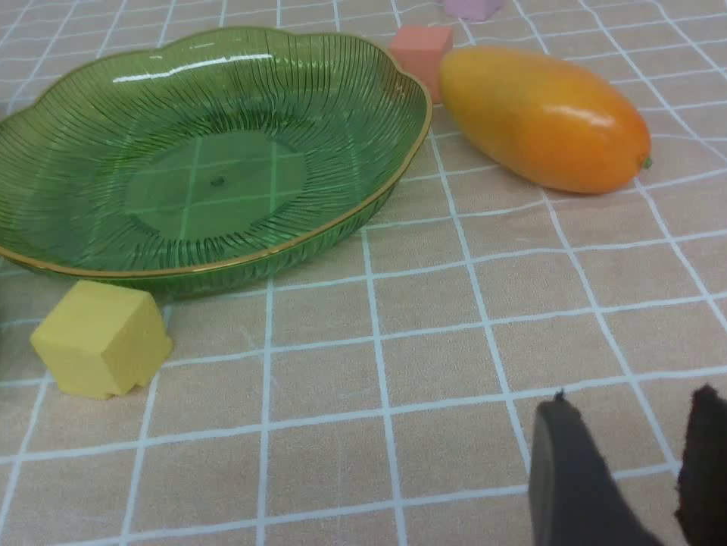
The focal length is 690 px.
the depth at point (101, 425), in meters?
It's about 0.274 meters away.
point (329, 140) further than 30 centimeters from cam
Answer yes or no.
yes
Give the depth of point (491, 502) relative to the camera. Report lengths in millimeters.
Maybe 231 millimeters.
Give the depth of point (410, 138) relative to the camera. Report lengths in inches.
I'd estimate 14.1 inches.
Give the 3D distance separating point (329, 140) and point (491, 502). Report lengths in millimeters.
I get 254 millimeters.
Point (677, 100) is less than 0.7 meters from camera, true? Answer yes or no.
yes
